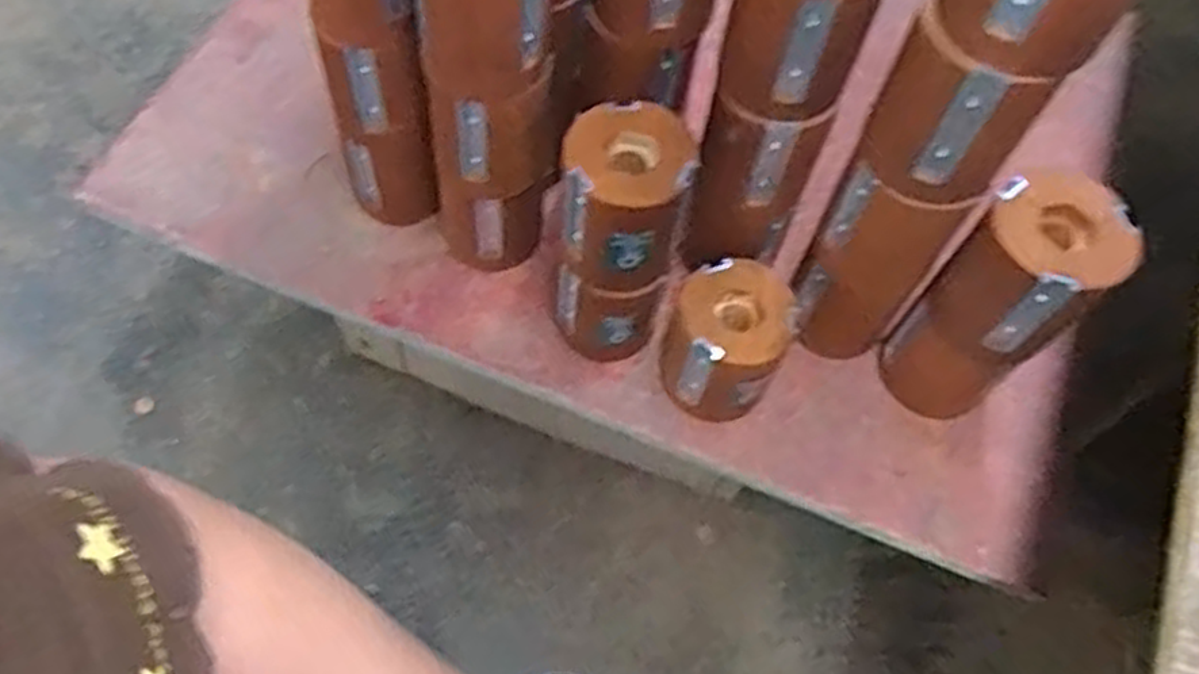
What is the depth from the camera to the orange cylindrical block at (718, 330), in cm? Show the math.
Edge pixels: (727, 259), (727, 421)
True size across the view ~ 11.2 cm
Size in pixels = 421 - 259 = 162 px
Focal length ~ 920 px
Distance = focal length * true size / size in pixels = 920 * 11.2 / 162 = 63.6 cm
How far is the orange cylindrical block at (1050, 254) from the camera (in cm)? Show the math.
Edge pixels: (949, 334), (1120, 196)
True size across the view ~ 13.3 cm
Size in pixels = sqrt((1120 - 949)**2 + (334 - 196)**2) = 220 px
Distance = focal length * true size / size in pixels = 920 * 13.3 / 220 = 55.6 cm
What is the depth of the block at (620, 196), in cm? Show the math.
Edge pixels: (627, 103), (627, 291)
True size across the view ~ 11.9 cm
Size in pixels = 291 - 103 = 188 px
Distance = focal length * true size / size in pixels = 920 * 11.9 / 188 = 58.2 cm
